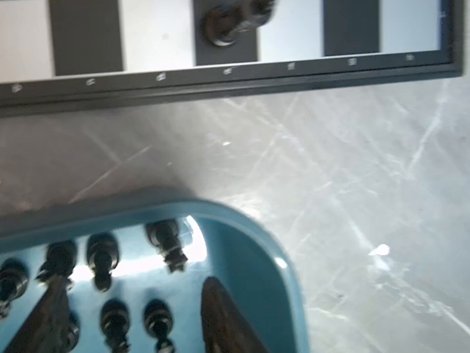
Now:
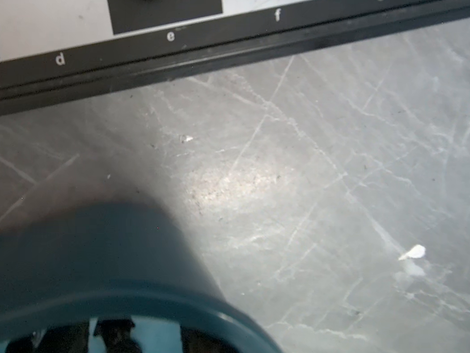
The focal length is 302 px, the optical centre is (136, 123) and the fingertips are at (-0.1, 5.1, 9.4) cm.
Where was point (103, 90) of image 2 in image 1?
[183, 99]
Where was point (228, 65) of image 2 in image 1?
[261, 92]
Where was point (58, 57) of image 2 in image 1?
[161, 75]
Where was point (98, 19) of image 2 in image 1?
[186, 56]
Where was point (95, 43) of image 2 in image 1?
[183, 70]
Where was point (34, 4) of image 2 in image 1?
[150, 43]
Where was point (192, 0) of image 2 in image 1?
[242, 52]
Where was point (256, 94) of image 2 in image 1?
[272, 118]
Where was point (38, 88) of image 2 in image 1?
[146, 92]
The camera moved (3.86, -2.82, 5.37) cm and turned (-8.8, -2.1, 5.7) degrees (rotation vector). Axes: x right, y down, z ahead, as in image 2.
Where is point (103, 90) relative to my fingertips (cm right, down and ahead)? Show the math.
In image 1: (183, 99)
Lens distortion: small
Corrected for the turn = (183, 99) rotated by (8.8, 2.1, -5.7) degrees = (191, 46)
Parallax in x = 191 - 103 = 88 px
Pixels from centre = 191 - 136 = 55 px
Depth = (focal length * move right - pixels from centre * move ahead) / parallax = (302 * 3.86 - 55 * 5.37) / 88 = (1165.72 - 295.35) / 88 = 870.37 / 88 = 9.9 cm
Right of the camera = (x - centre x) * depth / focal length = (103 - 136) * 9.9 / 302 = -1.1 cm
Down from the camera = (y - centre y) * depth / focal length = (90 - 123) * 9.9 / 302 = -1.1 cm
From the fingertips = (right, down, depth) - fingertips = (-1.1, -1.1, 9.9) - (-0.1, 5.1, 9.4) = (-1.0, -6.2, 0.5) cm
Between the fingers? no
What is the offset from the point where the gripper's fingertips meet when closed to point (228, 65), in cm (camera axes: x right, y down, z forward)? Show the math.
In image 1: (261, 92)
Lens distortion: small
Corrected for the turn = (261, 92) rotated by (8.8, 2.1, -5.7) degrees = (272, 30)
Parallax in x = 272 - 228 = 44 px
Pixels from centre = 272 - 136 = 136 px
Depth = (focal length * move right - pixels from centre * move ahead) / parallax = (302 * 3.86 - 136 * 5.37) / 44 = (1165.72 - 730.32) / 44 = 435.4 / 44 = 9.9 cm
Right of the camera = (x - centre x) * depth / focal length = (228 - 136) * 9.9 / 302 = 3.0 cm
Down from the camera = (y - centre y) * depth / focal length = (65 - 123) * 9.9 / 302 = -1.9 cm
From the fingertips = (right, down, depth) - fingertips = (3.0, -1.9, 9.9) - (-0.1, 5.1, 9.4) = (3.1, -7.0, 0.5) cm
Between the fingers? no
